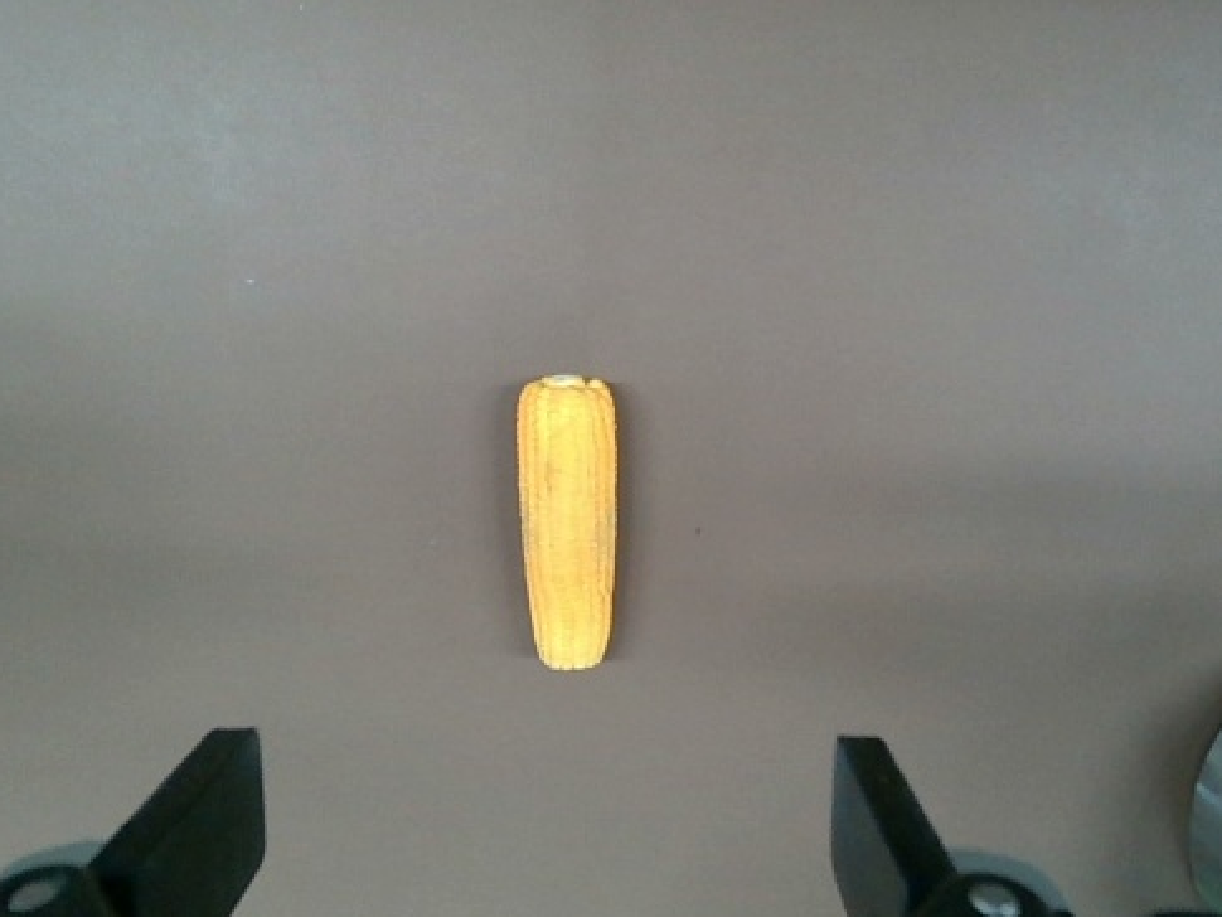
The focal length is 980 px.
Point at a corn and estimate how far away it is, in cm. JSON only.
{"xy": [568, 411], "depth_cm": 48.9}
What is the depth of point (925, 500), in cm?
53.2
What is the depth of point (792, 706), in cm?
55.1
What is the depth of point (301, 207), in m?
0.523
